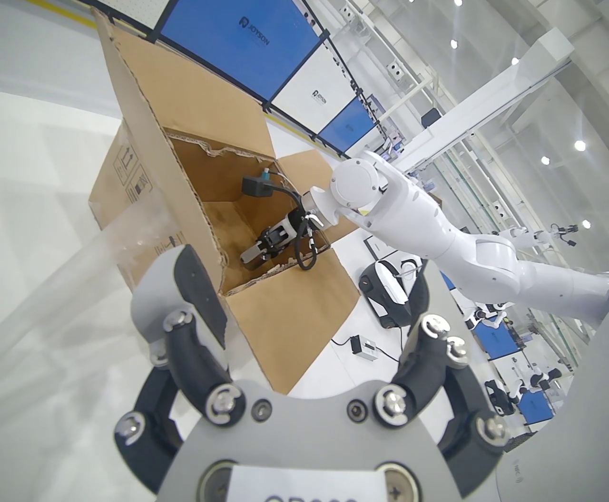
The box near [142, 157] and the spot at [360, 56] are 6.9 metres apart.
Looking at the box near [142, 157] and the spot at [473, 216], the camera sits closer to the box near [142, 157].
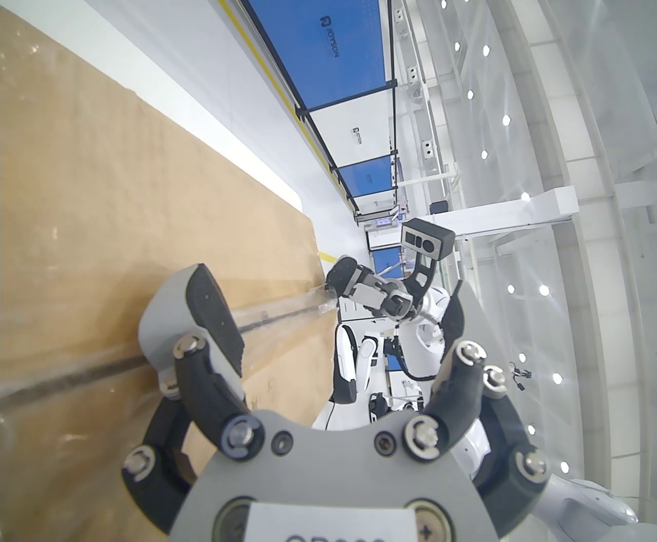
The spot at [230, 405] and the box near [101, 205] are 0.1 metres apart.
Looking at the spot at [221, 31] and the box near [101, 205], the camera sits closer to the box near [101, 205].
